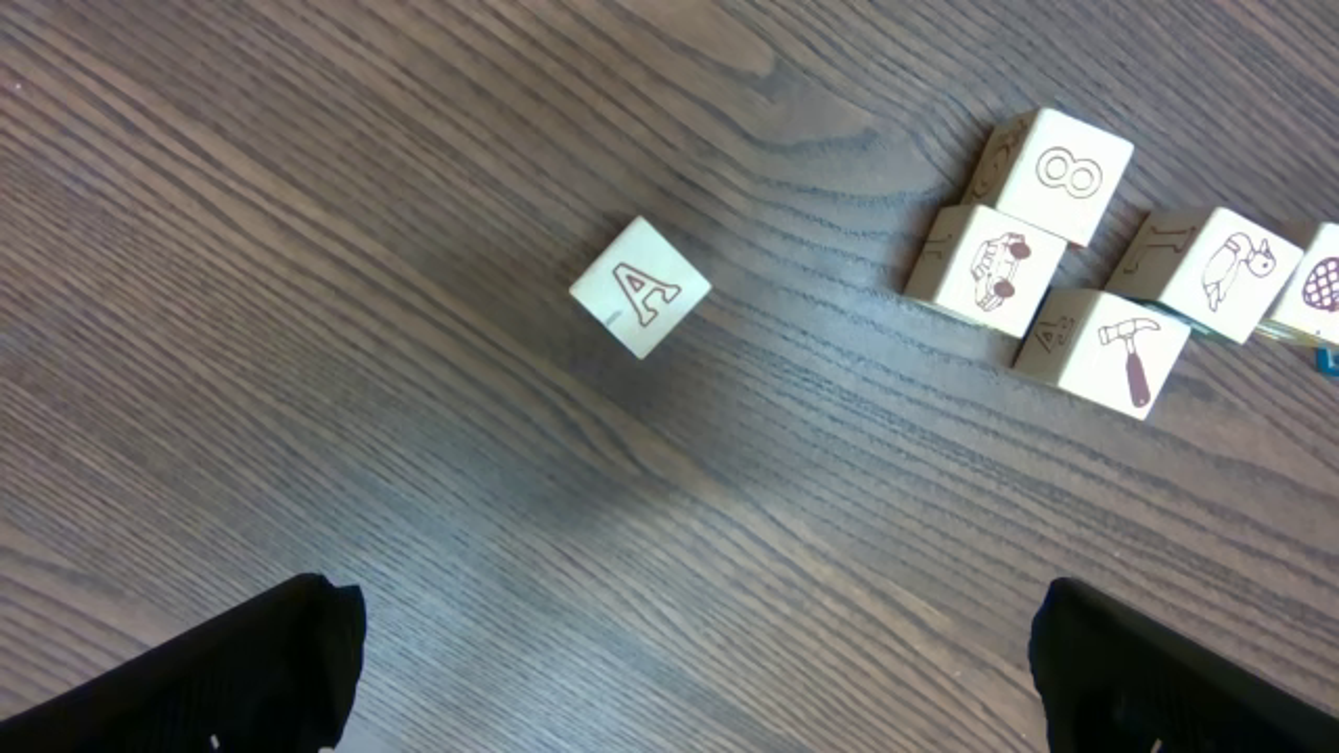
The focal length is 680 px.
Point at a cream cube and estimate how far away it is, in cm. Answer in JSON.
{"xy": [639, 289], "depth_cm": 19.4}
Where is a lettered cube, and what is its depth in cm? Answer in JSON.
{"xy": [988, 262], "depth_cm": 19.2}
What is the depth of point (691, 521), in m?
0.238
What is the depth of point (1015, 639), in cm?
24.8
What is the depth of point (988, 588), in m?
0.244
